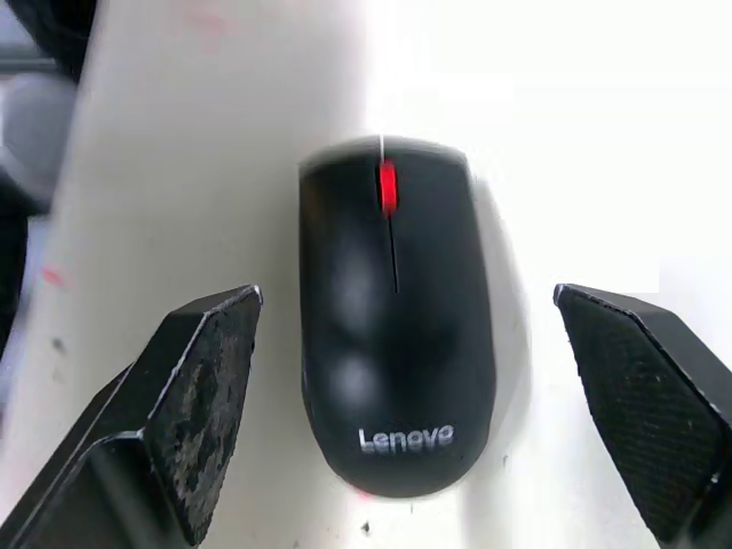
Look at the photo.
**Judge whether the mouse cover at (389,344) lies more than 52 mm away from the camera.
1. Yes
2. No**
1

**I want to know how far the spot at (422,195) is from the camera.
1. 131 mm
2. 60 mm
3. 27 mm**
1

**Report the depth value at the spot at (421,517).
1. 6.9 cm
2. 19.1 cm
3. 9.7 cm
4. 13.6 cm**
4

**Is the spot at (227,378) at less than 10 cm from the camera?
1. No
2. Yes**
2

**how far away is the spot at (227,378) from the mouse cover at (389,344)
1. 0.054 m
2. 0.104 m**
1

